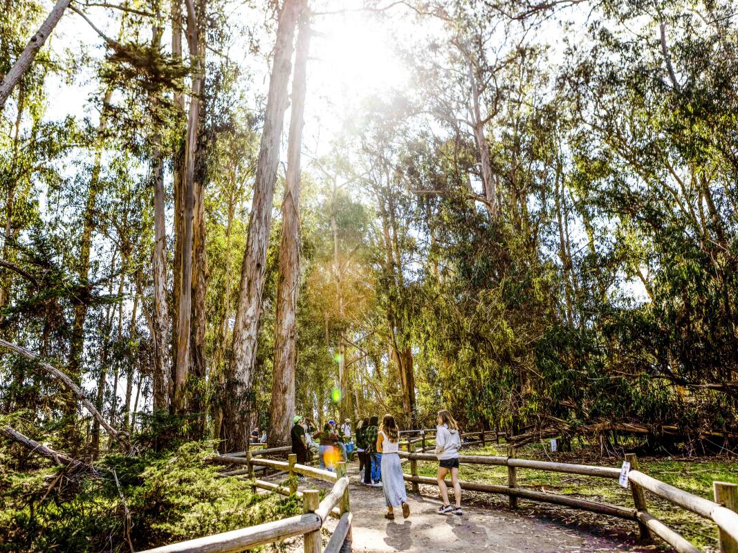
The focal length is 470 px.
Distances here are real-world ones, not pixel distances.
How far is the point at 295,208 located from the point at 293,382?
16.3ft

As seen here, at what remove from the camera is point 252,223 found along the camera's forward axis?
1238 cm

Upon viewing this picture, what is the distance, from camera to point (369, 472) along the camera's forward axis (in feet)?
28.1

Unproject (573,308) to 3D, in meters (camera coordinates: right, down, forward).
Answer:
(5.49, 0.87, 12.69)

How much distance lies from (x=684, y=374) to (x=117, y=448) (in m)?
10.0

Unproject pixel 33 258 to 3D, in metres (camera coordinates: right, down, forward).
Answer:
(-4.19, -0.22, 5.81)

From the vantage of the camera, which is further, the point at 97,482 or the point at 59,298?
the point at 59,298

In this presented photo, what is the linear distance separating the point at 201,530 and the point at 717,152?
14.3 metres

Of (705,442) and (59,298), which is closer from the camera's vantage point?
(59,298)

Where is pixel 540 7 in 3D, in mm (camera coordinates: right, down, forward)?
(5186, -8152, 14247)

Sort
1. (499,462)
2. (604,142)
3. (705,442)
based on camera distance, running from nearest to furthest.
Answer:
(499,462)
(705,442)
(604,142)

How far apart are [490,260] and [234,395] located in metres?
8.64

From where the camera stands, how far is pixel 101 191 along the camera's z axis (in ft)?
53.1

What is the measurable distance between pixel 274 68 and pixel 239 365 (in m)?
8.28

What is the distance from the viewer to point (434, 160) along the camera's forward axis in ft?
63.7

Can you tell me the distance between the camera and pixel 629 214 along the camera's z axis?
1274 cm

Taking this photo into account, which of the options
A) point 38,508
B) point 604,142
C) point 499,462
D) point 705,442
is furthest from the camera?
point 604,142

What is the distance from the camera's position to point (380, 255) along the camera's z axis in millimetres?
22397

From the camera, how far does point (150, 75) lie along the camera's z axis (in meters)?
8.21

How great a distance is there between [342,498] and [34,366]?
3.68 m

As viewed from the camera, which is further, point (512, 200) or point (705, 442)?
point (512, 200)

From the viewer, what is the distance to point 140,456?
526cm

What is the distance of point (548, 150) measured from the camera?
55.9ft
